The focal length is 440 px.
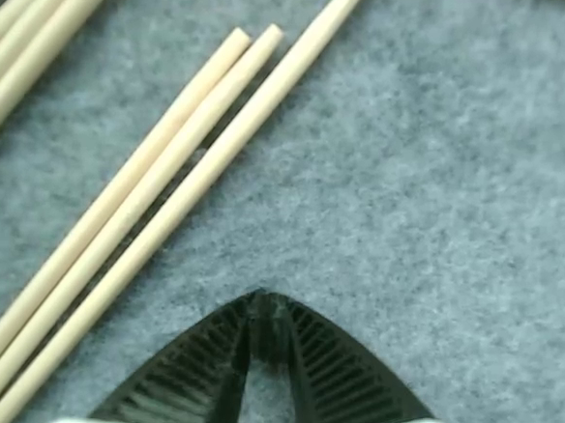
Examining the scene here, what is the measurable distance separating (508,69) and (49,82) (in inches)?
4.46

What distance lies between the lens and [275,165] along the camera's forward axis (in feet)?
0.365

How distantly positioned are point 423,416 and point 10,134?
0.118 meters

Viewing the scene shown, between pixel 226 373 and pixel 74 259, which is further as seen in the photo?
pixel 74 259

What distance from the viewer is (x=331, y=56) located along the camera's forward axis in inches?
4.22

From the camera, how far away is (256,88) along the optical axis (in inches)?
4.28

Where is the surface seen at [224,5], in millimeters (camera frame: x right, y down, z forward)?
(-14, -50, 108)

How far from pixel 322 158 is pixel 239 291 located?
4.1 centimetres

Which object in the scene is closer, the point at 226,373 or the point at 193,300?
the point at 226,373

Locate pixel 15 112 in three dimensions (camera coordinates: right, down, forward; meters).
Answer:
(-0.068, -0.025, 0.115)

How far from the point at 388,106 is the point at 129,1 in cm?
6.9

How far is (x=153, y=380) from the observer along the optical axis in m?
0.089

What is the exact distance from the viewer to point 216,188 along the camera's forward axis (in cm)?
11.3

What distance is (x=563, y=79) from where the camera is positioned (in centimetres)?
10.3

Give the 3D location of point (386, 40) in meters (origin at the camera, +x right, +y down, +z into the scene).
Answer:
(0.025, -0.041, 0.105)

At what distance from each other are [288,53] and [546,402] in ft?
0.367

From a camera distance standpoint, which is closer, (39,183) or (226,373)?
(226,373)

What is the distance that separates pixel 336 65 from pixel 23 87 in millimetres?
77

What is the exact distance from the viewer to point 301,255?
113mm

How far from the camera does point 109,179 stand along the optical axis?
0.377ft

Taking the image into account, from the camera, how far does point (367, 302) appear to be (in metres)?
0.113
